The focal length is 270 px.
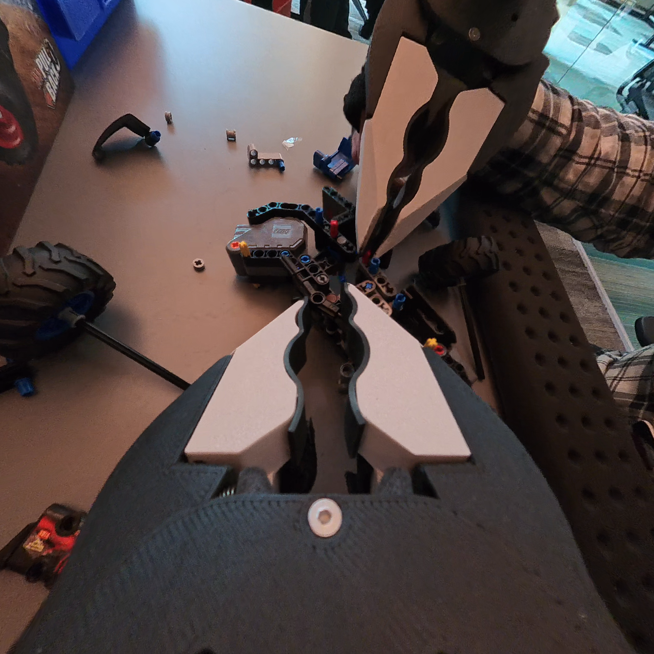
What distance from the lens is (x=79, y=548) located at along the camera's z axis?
4.9 centimetres

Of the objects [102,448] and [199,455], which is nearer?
[199,455]

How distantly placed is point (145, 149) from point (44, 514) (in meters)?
0.248

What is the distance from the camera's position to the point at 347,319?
0.123 metres

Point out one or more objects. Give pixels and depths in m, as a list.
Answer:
- grey beam (265, 159): 0.243 m
- red pin (366, 256): 0.154 m
- printed box (21, 106): 0.172 m
- long axle (136, 356): 0.142 m
- plaid sleeve (584, 177): 0.252 m
- grey block (272, 240): 0.172 m

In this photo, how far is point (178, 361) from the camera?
16.2cm

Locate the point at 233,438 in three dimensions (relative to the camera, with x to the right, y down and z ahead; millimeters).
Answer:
(-23, 27, 67)

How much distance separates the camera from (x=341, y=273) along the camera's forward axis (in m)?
0.168

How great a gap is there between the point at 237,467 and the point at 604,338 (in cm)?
190.6

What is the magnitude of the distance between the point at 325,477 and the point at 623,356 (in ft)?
1.644

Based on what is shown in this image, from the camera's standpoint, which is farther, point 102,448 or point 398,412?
point 102,448

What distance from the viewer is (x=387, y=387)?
80 mm

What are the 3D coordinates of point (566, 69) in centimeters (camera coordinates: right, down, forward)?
(242.3, -260.2, 277.4)

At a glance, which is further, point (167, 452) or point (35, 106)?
point (35, 106)

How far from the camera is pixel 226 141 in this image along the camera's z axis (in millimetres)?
249

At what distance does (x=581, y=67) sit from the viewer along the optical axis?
2.839 m

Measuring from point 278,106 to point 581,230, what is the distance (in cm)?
34.9

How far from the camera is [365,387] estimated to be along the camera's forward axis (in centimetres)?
8.0
